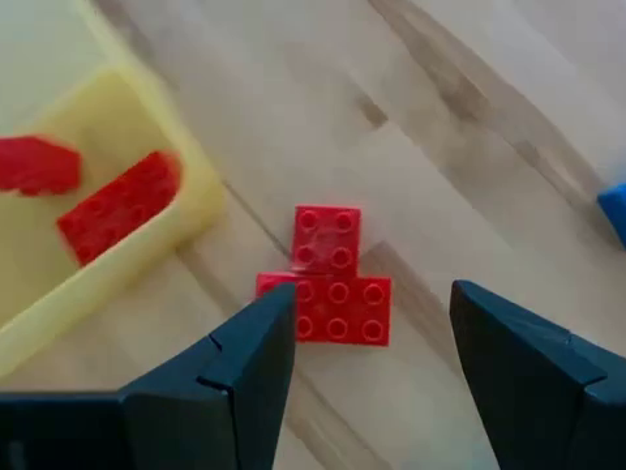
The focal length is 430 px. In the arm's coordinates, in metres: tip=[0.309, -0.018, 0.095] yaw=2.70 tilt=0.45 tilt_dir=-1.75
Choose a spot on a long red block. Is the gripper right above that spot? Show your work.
Long red block: pixel (342, 304)
Spot straight below the gripper: (391, 288)
Offset right in the image ~ -0.022 m
Offset up in the image ~ -0.007 m
Image right, in the arm's axes = (cos(yaw), sin(yaw)) = (cos(2.70), sin(2.70)) = (-0.904, 0.427)
Image up, in the arm's axes = (-sin(yaw), cos(yaw)) = (-0.427, -0.904)
Move = offset right * image right + offset up * image up = -0.022 * (-0.904, 0.427) + (-0.007) * (-0.427, -0.904) = (0.023, -0.003) m
Target = tip + move = (0.309, -0.018) + (0.023, -0.003) = (0.332, -0.021) m
Length of the move = sqrt(0.023**2 + (-0.003)**2) = 0.023 m
Lined up (within 0.02 m)? 0.023 >= 0.02, so no
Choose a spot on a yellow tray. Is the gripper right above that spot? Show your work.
Yellow tray: pixel (12, 287)
Spot straight below the gripper: (391, 288)
Offset right in the image ~ -0.201 m
Offset up in the image ~ -0.001 m
Image right, in the arm's axes = (cos(yaw), sin(yaw)) = (cos(2.70), sin(2.70)) = (-0.904, 0.427)
Image up, in the arm's axes = (-sin(yaw), cos(yaw)) = (-0.427, -0.904)
Move = offset right * image right + offset up * image up = -0.201 * (-0.904, 0.427) + (-0.001) * (-0.427, -0.904) = (0.182, -0.085) m
Target = tip + move = (0.309, -0.018) + (0.182, -0.085) = (0.491, -0.103) m
Length of the move = sqrt(0.182**2 + (-0.085)**2) = 0.201 m
Lined up (within 0.02 m)? 0.201 >= 0.02, so no
